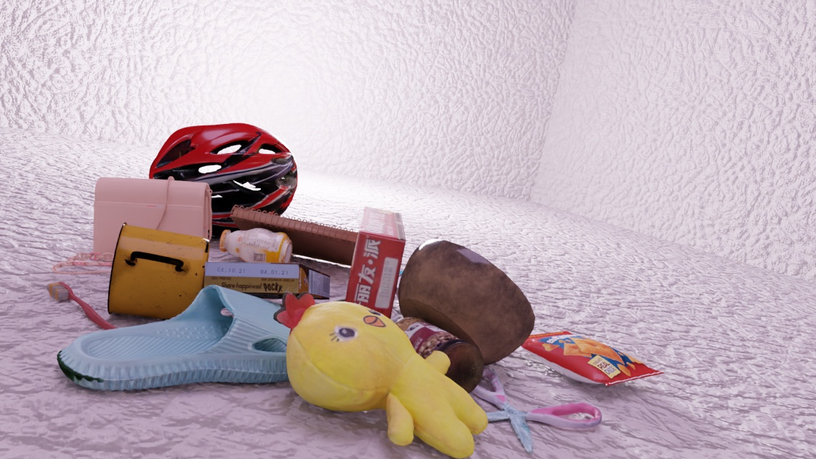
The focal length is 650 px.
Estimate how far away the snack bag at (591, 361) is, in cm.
80.9
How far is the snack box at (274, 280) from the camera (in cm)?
77.0
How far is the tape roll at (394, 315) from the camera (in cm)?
85.5
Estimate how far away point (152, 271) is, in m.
0.66
